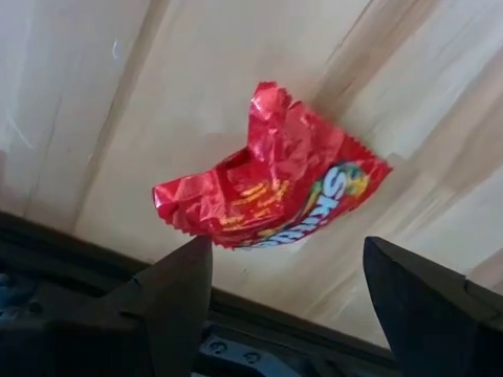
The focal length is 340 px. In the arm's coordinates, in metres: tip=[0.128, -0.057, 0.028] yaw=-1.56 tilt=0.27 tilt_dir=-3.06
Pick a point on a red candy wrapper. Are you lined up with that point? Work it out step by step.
Red candy wrapper: at (303, 174)
Spot straight below the gripper: (286, 220)
Gap right in the image: about 0.005 m
Gap up in the image: about 0.016 m
Image right, in the arm's axes = (cos(yaw), sin(yaw)) = (cos(-1.56), sin(-1.56)) = (0.011, -1.000)
Image up, in the arm's axes = (-sin(yaw), cos(yaw)) = (1.000, 0.011)
Move = gap right * image right + gap up * image up = 0.005 * (0.011, -1.000) + 0.016 * (1.000, 0.011) = (0.016, -0.005) m
Goal = tip + move = (0.128, -0.057) + (0.016, -0.005) = (0.144, -0.062) m
Distance to move = sqrt(0.016^2 + (-0.005)^2) = 0.017 m
Lined up (within 0.02 m)? 0.017 < 0.02, so yes
